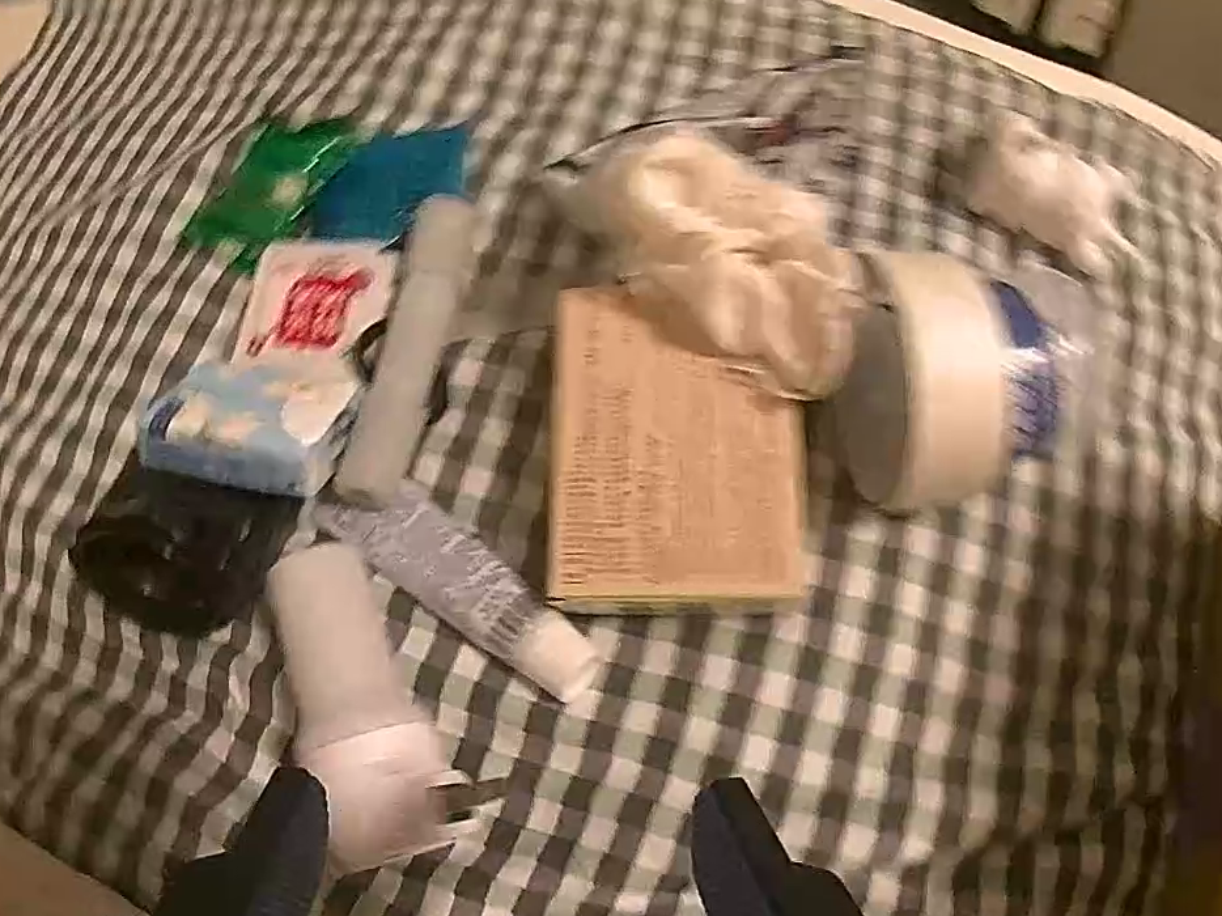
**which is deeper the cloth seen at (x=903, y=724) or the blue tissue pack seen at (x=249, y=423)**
the blue tissue pack

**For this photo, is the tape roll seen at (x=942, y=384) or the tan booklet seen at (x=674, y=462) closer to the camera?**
the tape roll

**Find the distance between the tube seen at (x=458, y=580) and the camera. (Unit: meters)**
approximately 0.254 m

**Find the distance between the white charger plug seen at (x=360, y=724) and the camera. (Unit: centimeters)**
approximately 23.4 cm

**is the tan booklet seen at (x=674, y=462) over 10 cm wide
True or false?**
false

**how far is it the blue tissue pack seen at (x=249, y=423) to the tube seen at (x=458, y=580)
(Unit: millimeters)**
approximately 90 mm

